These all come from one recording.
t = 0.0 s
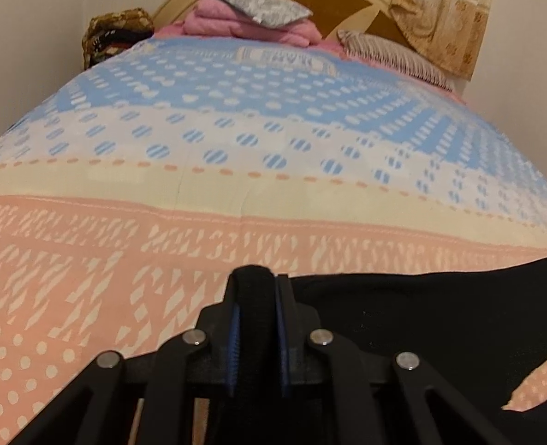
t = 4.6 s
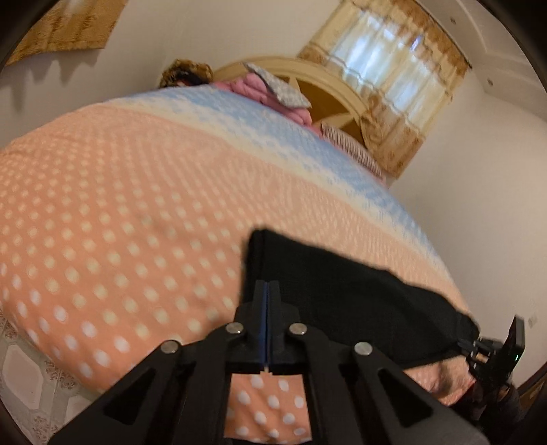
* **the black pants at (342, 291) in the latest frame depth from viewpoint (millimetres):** 199
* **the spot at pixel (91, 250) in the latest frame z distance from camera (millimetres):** 113
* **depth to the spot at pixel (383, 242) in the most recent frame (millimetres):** 451
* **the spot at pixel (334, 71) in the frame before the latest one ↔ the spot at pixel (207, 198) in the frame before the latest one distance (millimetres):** 708
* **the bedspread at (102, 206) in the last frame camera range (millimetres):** 141
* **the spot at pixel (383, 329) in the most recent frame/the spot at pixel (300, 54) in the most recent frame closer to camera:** spot at pixel (383, 329) in the most recent frame
